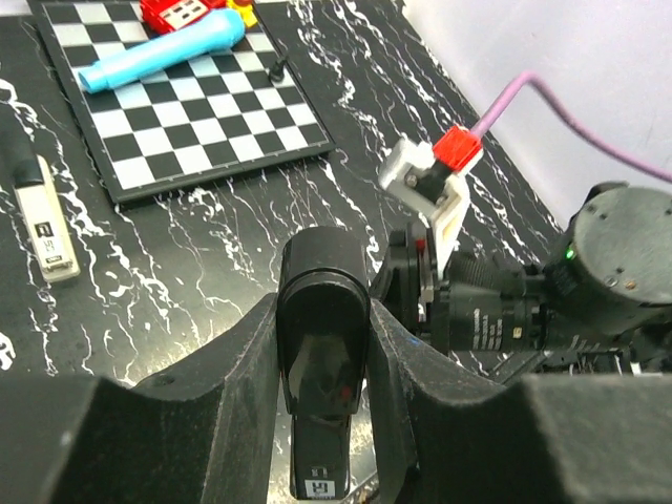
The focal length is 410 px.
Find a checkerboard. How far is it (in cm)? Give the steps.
Pixel: (204, 120)
Opposite edges: (71, 103), (277, 52)
Apparent size = √((277 - 71)² + (103 - 52)²) = 212 px
Actual size ≈ 30.1 cm
Depth = focal length × actual size / apparent size = 410 × 30.1 / 212 = 58.2 cm
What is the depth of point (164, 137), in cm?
50.3
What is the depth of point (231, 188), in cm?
53.2
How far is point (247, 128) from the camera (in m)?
0.554
